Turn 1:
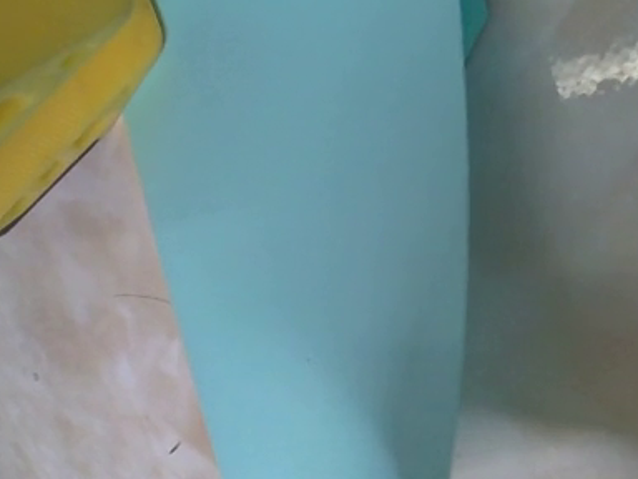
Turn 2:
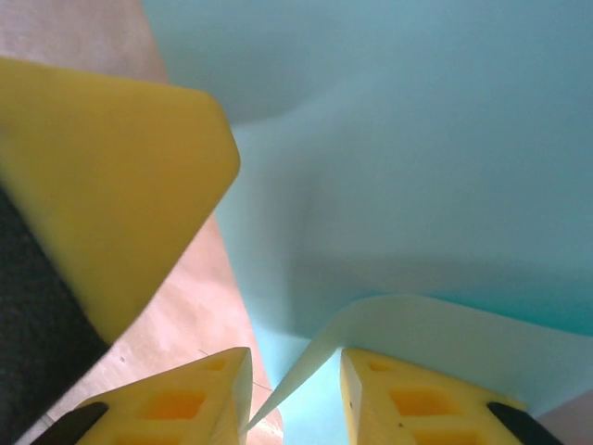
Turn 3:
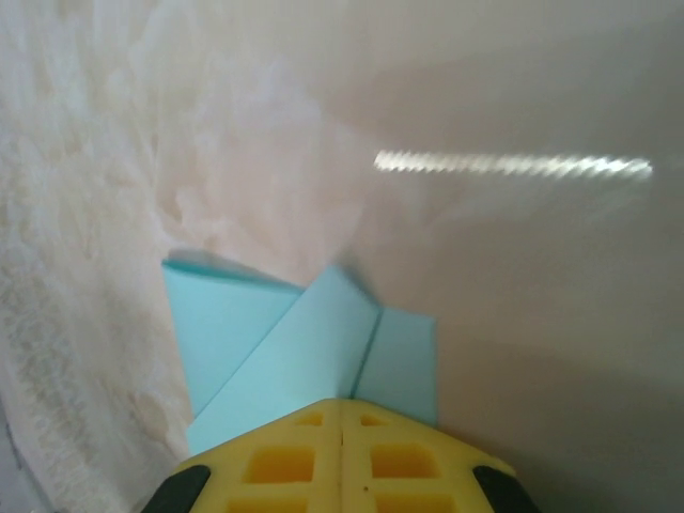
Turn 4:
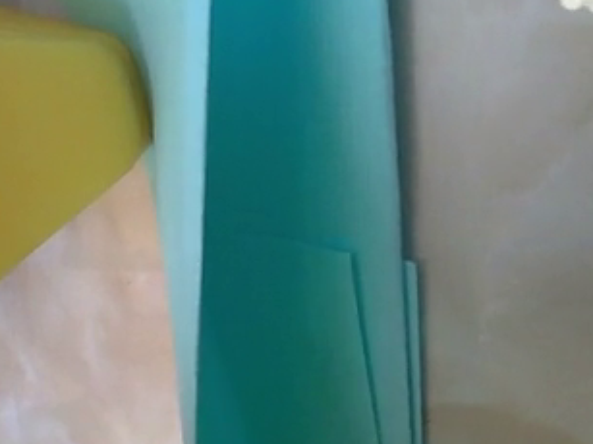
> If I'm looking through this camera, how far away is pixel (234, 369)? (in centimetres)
9.1 cm, roughly.
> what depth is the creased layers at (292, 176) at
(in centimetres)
Roughly 7.9 cm.
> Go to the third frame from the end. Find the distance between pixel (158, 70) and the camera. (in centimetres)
9.7 cm.
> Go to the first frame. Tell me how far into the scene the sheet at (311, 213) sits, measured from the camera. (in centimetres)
Looks like 12.3 cm.
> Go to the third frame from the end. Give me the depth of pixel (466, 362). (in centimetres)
Pixel (466, 362) sits about 7.1 cm away.
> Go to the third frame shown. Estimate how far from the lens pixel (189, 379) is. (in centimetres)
14.3 cm, roughly.
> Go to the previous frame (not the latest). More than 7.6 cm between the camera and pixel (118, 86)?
yes
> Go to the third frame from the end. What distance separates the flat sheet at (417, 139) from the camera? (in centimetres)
6.4 cm.
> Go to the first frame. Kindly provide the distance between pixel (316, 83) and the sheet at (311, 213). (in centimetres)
Around 2.4 cm.
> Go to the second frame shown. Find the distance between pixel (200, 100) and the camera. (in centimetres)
Pixel (200, 100) sits about 7.1 cm away.
